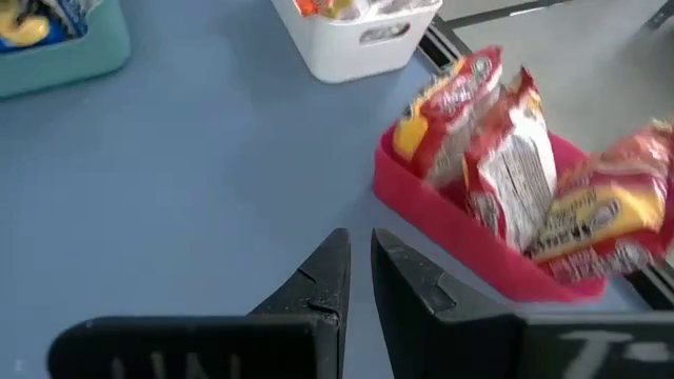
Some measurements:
Which side of the frame, left or right, is free of the teal bin at x=38, y=67? Right
From which side should air be blown at the teal bin at x=38, y=67 to move it away from the photo's middle, right or left? Right
